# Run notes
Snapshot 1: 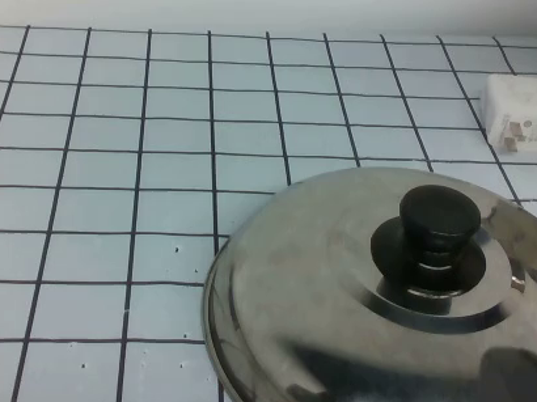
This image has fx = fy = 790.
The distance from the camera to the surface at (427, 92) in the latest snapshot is 633 millimeters.
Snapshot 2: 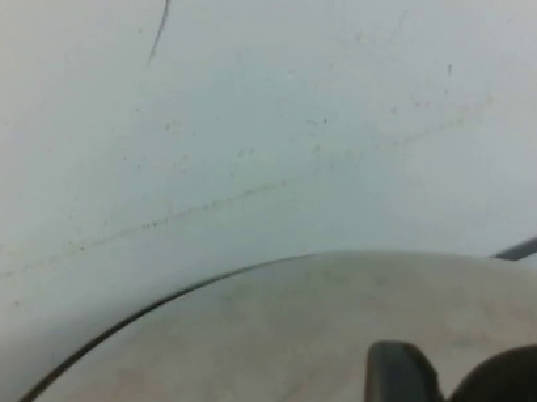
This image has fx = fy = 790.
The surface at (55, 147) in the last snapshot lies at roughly 270 millimeters from the camera.
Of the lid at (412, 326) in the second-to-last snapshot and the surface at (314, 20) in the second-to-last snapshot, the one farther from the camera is the surface at (314, 20) in the second-to-last snapshot.
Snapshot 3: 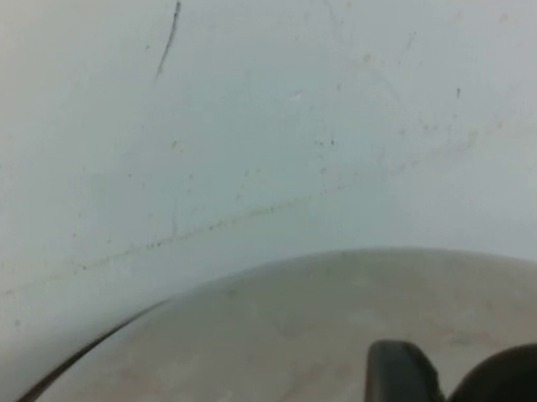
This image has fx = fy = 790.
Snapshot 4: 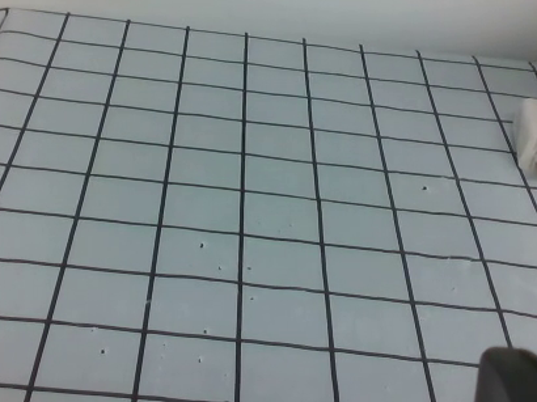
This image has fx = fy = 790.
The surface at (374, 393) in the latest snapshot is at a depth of 405 millimeters.
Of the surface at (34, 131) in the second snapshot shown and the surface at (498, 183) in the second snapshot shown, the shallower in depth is the surface at (34, 131) in the second snapshot shown.
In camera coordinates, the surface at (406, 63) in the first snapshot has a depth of 666 millimeters.
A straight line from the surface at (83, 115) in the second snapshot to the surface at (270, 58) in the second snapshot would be 74 millimeters long.
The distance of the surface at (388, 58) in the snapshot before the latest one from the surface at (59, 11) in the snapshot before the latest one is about 136 millimeters.
